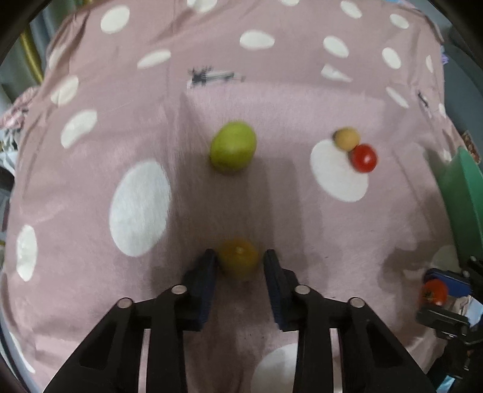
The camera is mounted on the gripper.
Q1. Assuming grippers parked at each side edge of the image and the closer one picks things up, will the right gripper pick up the spotted cloth at pixel (x=91, y=187)?
(A) no
(B) yes
A1. A

Q2. Suppose a calibration error shifted a marker from the tan fruit at pixel (x=346, y=138) to the green fruit at pixel (x=233, y=147). In which direction is the shift, left or right?
(A) left
(B) right
A2. A

Q3. If the picture were flipped upside down, would the yellow tomato at pixel (x=239, y=261) be below the tan fruit at pixel (x=346, y=138)?
(A) yes
(B) no
A3. B

